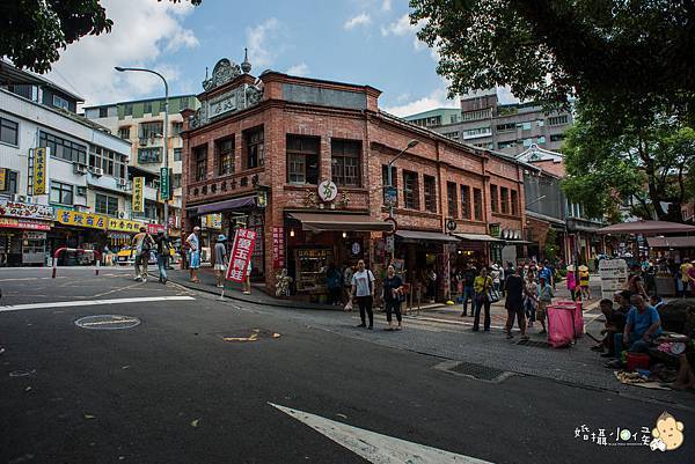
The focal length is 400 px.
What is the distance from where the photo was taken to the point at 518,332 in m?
11.5

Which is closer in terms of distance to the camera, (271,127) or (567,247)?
(271,127)

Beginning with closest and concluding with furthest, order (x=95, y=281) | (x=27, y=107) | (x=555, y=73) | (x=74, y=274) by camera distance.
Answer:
(x=555, y=73)
(x=95, y=281)
(x=74, y=274)
(x=27, y=107)

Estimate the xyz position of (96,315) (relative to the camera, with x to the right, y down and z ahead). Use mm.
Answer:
(-5516, 1834, 8906)

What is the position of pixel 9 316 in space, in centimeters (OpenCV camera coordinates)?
(-704, 176, 844)

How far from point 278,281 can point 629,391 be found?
11.1 metres

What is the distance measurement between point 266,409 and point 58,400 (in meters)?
2.27

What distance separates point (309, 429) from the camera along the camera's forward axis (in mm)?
4090

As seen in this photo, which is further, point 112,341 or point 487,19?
point 487,19

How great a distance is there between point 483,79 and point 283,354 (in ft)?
29.1

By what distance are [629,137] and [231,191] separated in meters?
19.6

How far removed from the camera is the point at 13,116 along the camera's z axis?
1129 inches

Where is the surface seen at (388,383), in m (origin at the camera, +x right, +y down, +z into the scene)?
(0.61, 2.24, 5.96)

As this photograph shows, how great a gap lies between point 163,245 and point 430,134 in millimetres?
13913

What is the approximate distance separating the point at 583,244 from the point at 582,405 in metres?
40.3

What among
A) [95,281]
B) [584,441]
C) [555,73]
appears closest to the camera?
[584,441]

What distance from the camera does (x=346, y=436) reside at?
4.00 meters

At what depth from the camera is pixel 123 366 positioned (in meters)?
5.71

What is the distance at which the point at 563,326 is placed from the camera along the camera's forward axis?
31.2ft

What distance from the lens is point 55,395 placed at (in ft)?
15.1

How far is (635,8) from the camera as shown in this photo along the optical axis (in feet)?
26.7

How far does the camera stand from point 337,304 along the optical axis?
51.4 feet

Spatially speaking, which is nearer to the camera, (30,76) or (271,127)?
(271,127)
